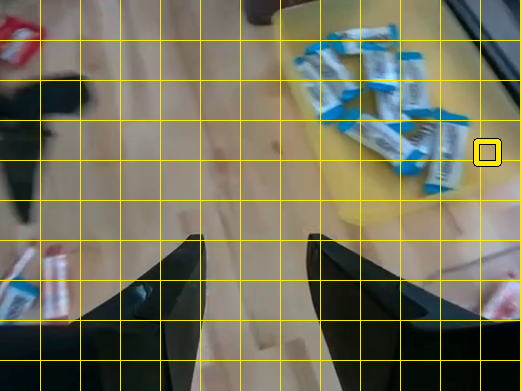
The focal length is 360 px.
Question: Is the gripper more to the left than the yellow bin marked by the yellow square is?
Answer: yes

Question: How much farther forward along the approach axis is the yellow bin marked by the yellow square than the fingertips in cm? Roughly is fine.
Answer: 28cm

